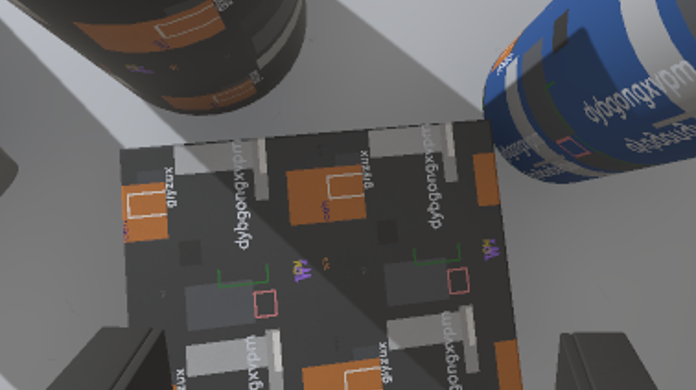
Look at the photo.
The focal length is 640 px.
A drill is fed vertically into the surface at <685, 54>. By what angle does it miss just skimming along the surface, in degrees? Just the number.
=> 0
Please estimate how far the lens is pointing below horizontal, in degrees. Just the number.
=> 86
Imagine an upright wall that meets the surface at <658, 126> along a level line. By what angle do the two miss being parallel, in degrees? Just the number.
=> 0
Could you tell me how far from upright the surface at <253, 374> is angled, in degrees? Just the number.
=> 90
